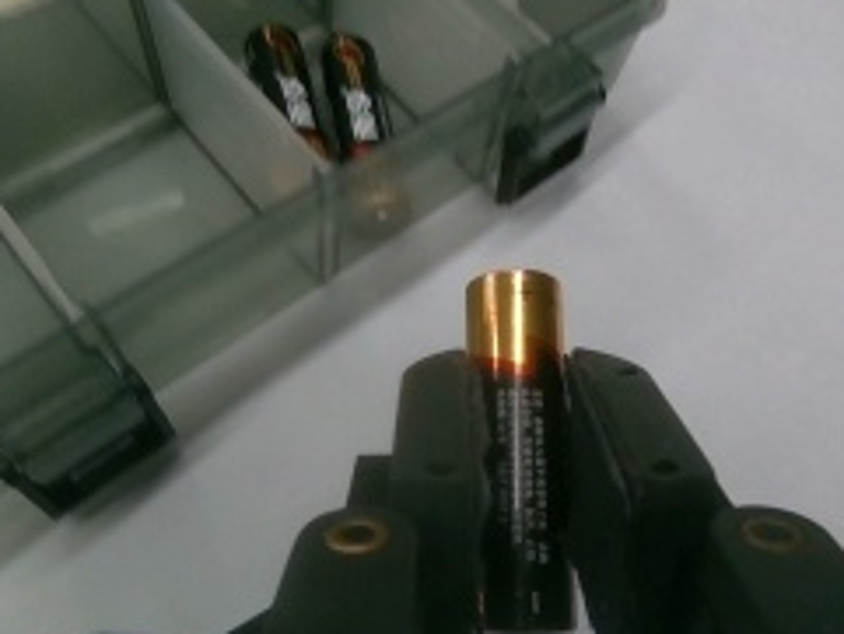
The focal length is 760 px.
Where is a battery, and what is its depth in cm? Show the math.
Location: (513, 302)
Edges: (511, 270), (530, 630)
Size in the image = sqrt((530 - 511)^2 + (630 - 270)^2) = 361 px
True size: about 4.5 cm
Depth = focal length * true size / size in the image = 760 * 4.5 / 361 = 9.5 cm
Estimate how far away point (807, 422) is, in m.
0.179
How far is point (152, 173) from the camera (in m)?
0.177
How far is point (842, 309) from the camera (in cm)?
19.3
